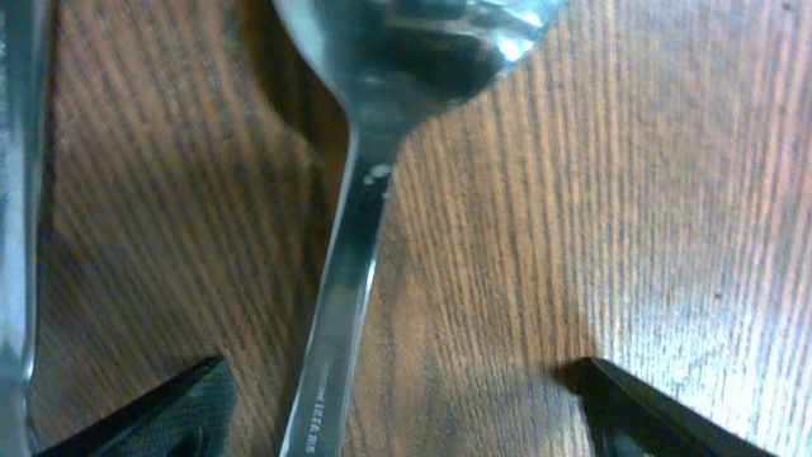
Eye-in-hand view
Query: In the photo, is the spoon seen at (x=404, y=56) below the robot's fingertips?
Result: No.
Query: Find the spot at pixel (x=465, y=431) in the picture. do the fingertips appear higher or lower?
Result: In the picture, the fingertips appear higher than the spot at pixel (x=465, y=431).
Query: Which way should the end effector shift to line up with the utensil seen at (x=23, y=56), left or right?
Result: Pretty sure it's left.
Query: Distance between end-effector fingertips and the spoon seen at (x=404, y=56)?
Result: 7.1 cm away.
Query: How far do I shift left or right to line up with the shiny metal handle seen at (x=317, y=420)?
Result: 2.0 cm to the left, roughly.
